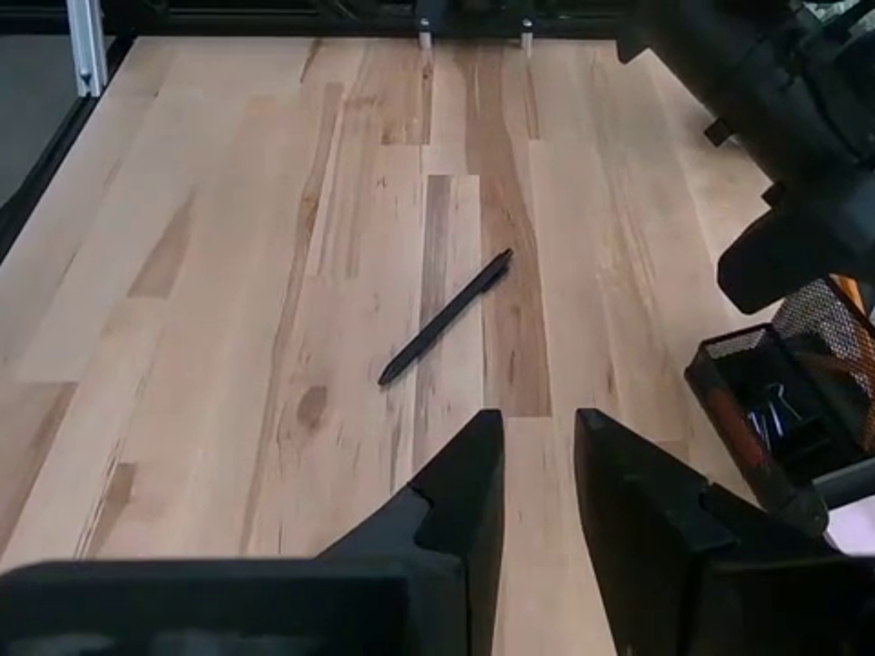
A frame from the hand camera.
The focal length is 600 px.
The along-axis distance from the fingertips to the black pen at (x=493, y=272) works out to 0.326 m.
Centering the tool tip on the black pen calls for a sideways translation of 0.010 m left.
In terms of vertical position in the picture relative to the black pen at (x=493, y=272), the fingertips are further down.
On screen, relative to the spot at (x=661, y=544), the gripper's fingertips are higher.
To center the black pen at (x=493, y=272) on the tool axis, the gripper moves 0.010 m left and 0.058 m down.
